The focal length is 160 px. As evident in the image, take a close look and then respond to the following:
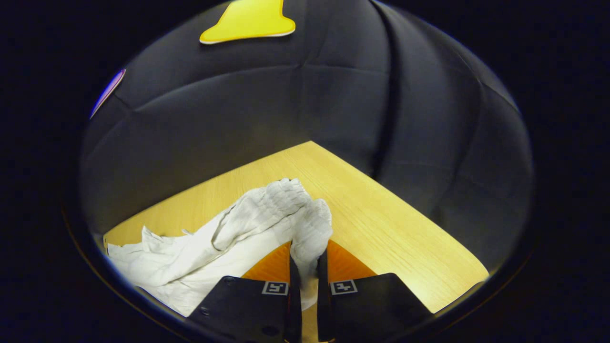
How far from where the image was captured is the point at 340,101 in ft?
1.061

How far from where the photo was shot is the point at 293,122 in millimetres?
311

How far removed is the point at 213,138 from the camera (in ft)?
0.784

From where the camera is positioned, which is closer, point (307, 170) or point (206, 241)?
point (206, 241)

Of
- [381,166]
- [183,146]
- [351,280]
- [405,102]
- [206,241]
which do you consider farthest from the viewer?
[381,166]

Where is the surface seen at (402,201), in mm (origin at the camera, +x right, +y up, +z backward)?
(144, -44, -193)

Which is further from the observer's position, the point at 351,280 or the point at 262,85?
the point at 262,85

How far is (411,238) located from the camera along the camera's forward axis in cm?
14.2

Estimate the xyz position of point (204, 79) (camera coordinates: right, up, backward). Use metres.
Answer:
(-0.158, 0.169, -0.152)

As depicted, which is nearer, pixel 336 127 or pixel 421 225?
pixel 421 225

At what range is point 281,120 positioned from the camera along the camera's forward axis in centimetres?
29.4

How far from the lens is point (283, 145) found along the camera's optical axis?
1.118ft

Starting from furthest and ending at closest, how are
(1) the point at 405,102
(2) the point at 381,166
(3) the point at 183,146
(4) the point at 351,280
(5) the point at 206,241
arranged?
(2) the point at 381,166 > (1) the point at 405,102 > (3) the point at 183,146 > (5) the point at 206,241 > (4) the point at 351,280

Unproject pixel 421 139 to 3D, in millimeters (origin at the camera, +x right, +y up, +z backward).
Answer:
(314, 111, -320)

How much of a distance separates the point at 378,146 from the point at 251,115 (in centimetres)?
36.1

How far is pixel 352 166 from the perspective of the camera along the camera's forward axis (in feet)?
0.900

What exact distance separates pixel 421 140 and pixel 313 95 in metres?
0.312

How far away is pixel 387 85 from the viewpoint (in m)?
0.319

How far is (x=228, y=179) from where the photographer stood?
28.3 centimetres

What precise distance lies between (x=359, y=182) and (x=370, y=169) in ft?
0.808

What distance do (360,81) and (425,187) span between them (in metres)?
0.387

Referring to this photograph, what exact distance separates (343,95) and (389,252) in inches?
14.29

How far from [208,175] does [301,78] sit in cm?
29.6
